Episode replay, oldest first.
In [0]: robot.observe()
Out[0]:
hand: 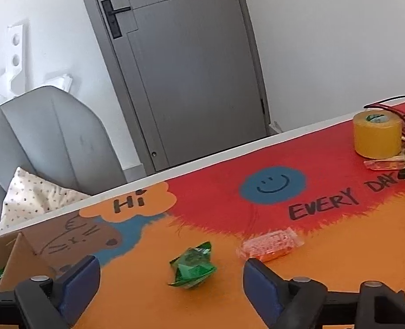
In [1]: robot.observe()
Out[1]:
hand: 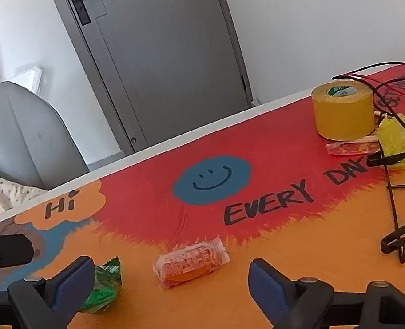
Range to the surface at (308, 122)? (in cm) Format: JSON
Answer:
{"result_cm": 43.9}
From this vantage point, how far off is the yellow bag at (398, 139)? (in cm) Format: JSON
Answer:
{"result_cm": 30.8}
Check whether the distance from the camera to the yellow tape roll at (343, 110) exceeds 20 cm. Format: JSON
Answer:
{"result": true}
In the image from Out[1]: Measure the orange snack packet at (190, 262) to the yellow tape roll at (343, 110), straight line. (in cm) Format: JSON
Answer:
{"result_cm": 24.2}
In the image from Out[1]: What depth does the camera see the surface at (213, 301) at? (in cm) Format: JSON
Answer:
{"result_cm": 25.1}
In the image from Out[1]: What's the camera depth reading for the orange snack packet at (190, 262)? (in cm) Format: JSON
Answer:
{"result_cm": 26.8}
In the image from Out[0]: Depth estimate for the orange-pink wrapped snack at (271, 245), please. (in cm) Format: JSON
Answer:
{"result_cm": 33.3}
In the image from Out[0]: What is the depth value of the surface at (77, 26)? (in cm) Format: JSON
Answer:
{"result_cm": 163.1}
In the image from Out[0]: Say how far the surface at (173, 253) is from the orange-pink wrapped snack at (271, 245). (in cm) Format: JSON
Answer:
{"result_cm": 12.1}
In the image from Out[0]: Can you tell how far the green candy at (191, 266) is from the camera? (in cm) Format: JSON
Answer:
{"result_cm": 31.5}
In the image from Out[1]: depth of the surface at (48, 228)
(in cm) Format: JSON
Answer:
{"result_cm": 40.0}
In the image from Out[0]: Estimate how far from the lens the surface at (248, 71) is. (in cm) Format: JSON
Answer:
{"result_cm": 197.1}
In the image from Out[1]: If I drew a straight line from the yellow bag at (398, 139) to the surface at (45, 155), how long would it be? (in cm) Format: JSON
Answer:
{"result_cm": 85.4}
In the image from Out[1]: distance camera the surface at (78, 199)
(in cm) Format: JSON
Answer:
{"result_cm": 43.9}
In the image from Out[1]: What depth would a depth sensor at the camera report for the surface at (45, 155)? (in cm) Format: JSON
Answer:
{"result_cm": 86.3}
